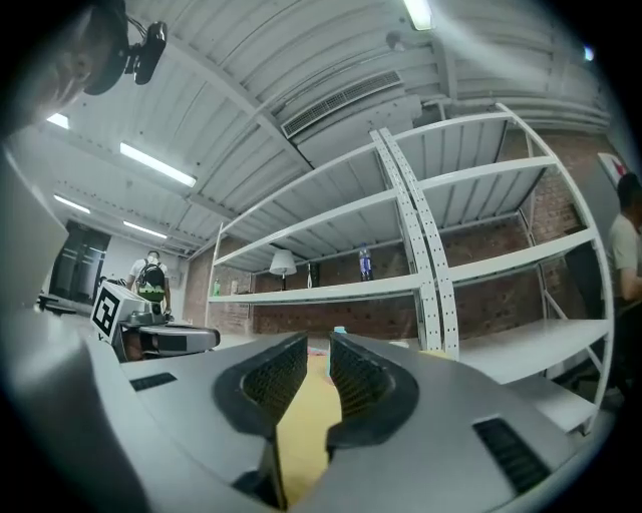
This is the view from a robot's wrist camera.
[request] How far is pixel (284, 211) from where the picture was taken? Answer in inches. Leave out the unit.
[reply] 55.7
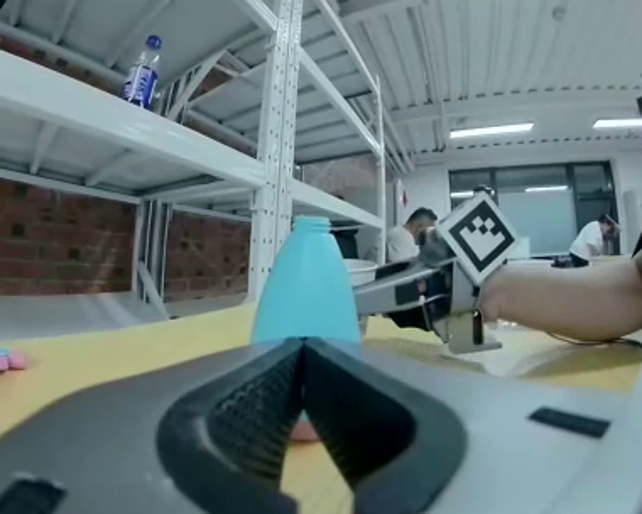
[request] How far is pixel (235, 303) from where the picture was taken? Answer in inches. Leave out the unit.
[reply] 43.5
